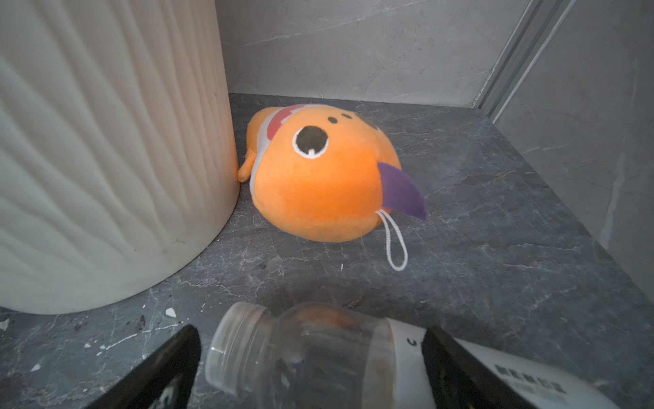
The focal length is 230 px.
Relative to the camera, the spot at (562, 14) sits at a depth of 31.4cm.
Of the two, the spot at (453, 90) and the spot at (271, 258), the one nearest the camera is the spot at (271, 258).
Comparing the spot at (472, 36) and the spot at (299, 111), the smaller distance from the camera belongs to the spot at (299, 111).
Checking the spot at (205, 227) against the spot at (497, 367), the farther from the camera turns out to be the spot at (205, 227).
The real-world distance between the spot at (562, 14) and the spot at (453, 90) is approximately 14.2cm.
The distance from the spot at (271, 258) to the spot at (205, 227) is 6.0cm.
